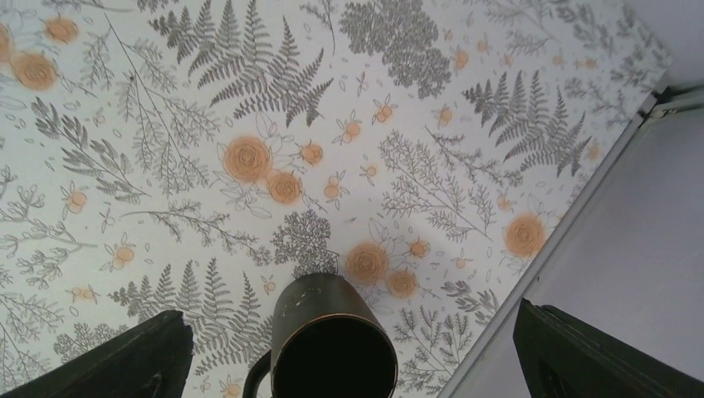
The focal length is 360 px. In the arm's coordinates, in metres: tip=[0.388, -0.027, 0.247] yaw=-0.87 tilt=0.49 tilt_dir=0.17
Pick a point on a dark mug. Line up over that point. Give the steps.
Dark mug: pixel (358, 371)
Spot straight below the gripper: (298, 233)
Gap right in the image ≈ 0.037 m
Gap up in the image ≈ -0.098 m
Image right, in the arm's axes = (cos(yaw), sin(yaw)) = (cos(-0.87), sin(-0.87)) = (0.645, -0.764)
Image up, in the arm's axes = (-sin(yaw), cos(yaw)) = (0.764, 0.645)
Move = gap right × image right + gap up × image up = 0.037 × (0.645, -0.764) + (-0.098) × (0.764, 0.645) = (-0.051, -0.091) m
Goal = tip + move = (0.388, -0.027) + (-0.051, -0.091) = (0.337, -0.118) m
Length of the move = √((-0.051)² + (-0.091)²) = 0.104 m
Lined up before moving (within 0.02 m)? 0.104 ≥ 0.02, so no
